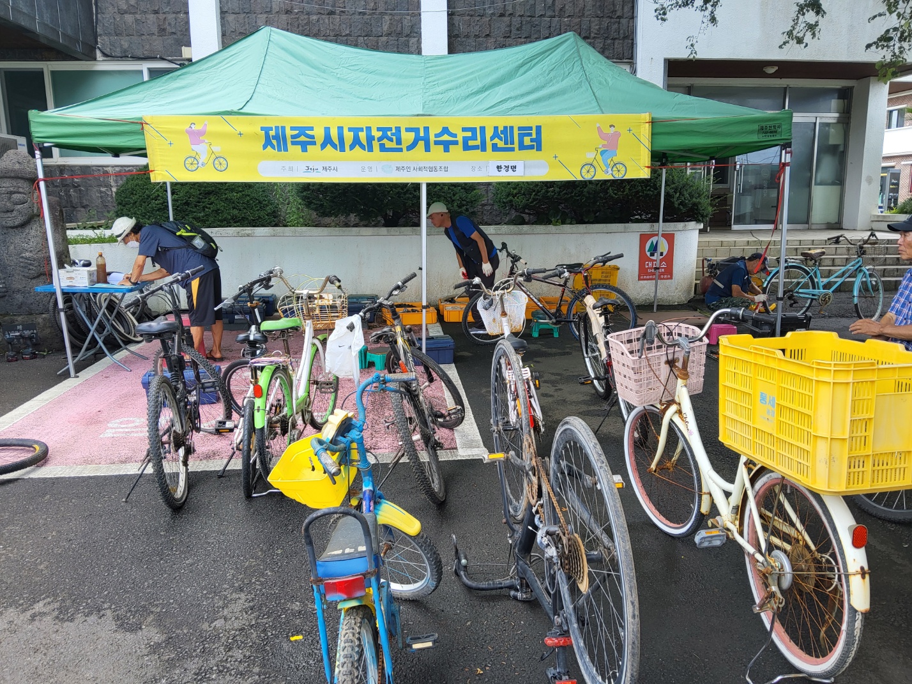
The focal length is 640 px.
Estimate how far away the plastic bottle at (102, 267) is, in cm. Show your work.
Endpoints: (100, 252), (102, 283)
Actual span ≈ 36.2 cm
Span in pixels = √((102 − 100)² + (283 − 252)²) = 31 px
Depth = focal length × actual span / span in pixels = 640 × 36.2 / 31 = 747.4 cm
